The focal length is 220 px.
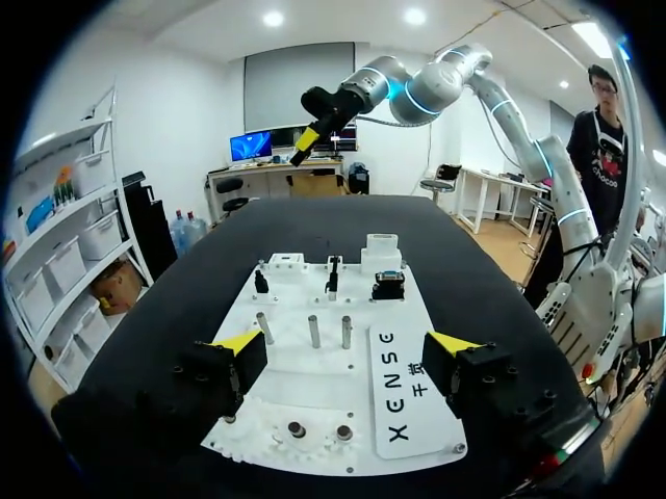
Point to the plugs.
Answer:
(332,280)

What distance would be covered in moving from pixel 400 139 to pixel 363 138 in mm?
508

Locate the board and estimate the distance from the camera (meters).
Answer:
(312, 406), 0.150 meters

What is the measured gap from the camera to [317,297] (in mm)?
283

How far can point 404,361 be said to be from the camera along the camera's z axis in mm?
190

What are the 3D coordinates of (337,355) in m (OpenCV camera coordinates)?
(-0.005, 0.099, 0.199)

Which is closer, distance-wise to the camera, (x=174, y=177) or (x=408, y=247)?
(x=408, y=247)

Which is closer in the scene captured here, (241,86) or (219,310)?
(219,310)

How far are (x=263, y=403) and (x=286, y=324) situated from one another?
0.10 metres

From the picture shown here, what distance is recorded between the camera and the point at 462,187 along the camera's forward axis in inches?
103.07

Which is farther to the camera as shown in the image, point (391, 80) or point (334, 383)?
point (391, 80)

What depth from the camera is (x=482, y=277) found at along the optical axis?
12.69 inches

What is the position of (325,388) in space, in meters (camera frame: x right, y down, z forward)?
(-0.016, 0.119, 0.168)

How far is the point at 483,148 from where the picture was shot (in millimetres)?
2277

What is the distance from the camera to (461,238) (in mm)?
462

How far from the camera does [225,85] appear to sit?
2057mm

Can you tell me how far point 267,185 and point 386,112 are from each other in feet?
6.41

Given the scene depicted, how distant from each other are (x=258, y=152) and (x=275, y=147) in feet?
1.20

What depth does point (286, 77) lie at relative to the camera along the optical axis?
2397mm
